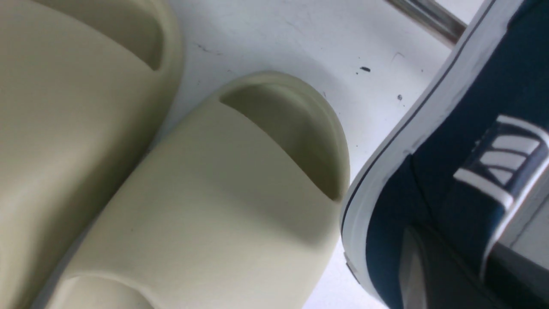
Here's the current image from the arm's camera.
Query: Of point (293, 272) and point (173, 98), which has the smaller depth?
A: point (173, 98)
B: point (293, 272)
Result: B
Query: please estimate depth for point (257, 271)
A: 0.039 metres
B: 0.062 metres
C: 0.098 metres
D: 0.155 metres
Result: D
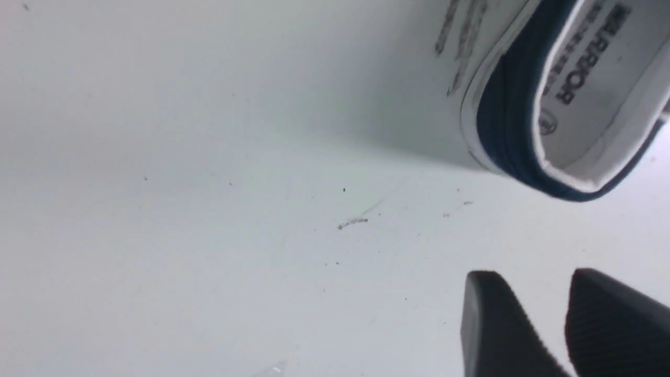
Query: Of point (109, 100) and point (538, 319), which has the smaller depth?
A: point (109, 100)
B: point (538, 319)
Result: A
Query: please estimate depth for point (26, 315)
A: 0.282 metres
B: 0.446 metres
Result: A
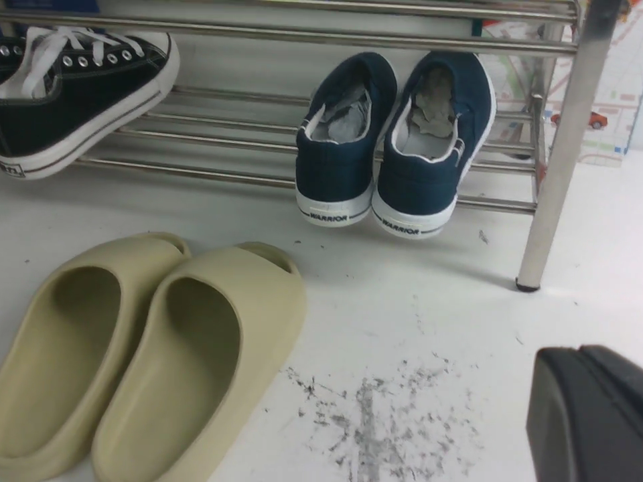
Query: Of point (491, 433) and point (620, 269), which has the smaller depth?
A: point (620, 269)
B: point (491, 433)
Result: B
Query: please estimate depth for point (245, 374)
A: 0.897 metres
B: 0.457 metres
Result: B
